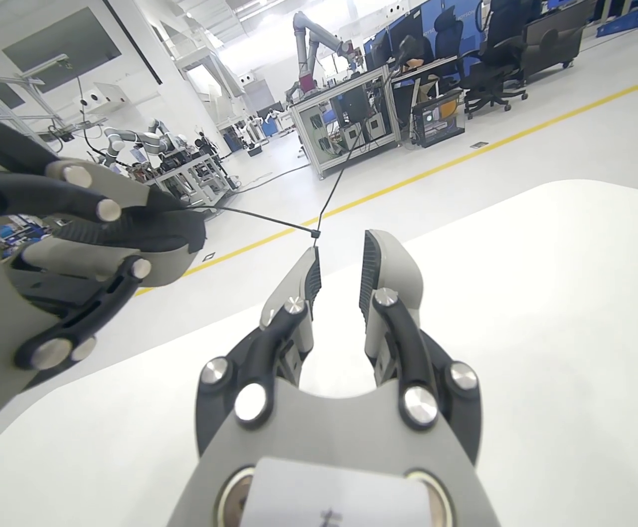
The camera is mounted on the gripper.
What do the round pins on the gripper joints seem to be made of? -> They seem to be made of shiny metal.
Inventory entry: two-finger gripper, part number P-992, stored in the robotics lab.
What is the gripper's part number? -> The gripper's part number is P-992.
Depth of the surface at column 447, row 87 from the viewer? In meters, please. Format: JSON -> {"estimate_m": 2.81}
Could you estimate how far the point at column 524, row 299 is from the camera? In meters, please. Format: JSON -> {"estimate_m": 0.24}
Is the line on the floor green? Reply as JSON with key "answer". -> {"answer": "no"}
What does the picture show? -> Two robot grippers above a white surface, with a thin black cord near their fingers and a robotics lab with robot arms and office chairs in the background.
